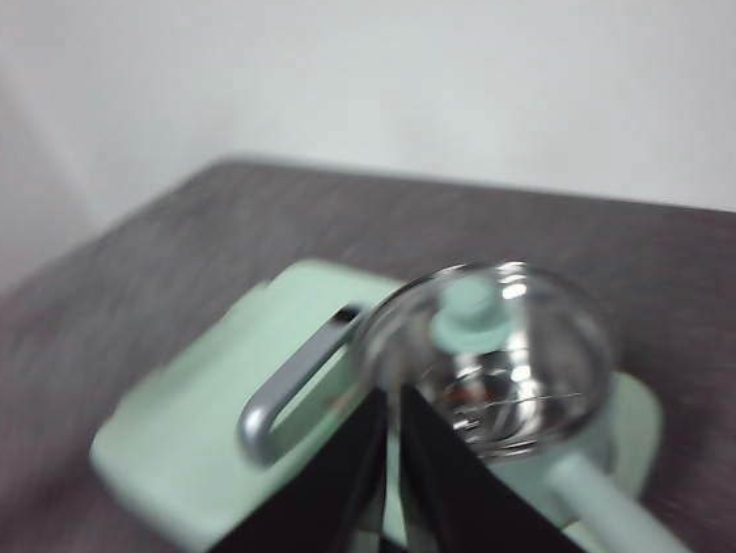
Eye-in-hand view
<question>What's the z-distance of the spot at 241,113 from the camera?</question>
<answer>38.1 inches</answer>
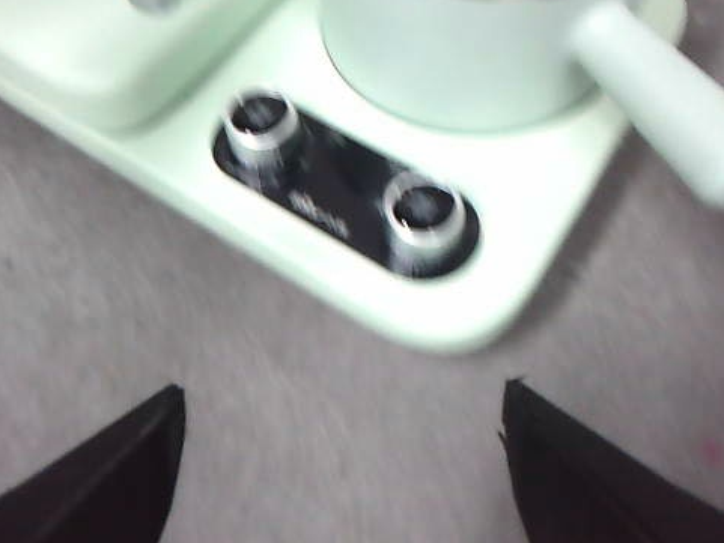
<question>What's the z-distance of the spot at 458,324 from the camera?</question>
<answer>10.9 inches</answer>
